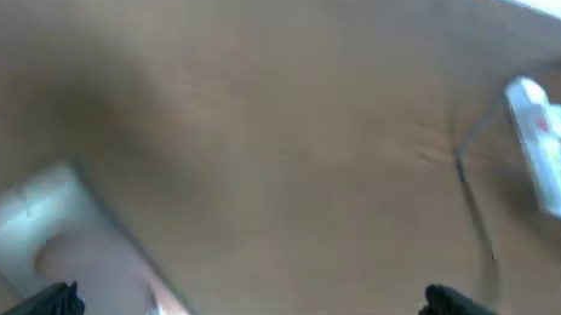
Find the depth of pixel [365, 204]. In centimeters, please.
41.7 centimeters, roughly.
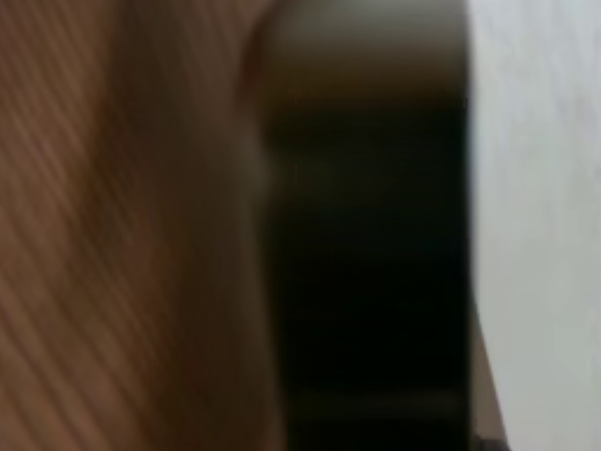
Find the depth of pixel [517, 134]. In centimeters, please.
53.3 centimeters, roughly.
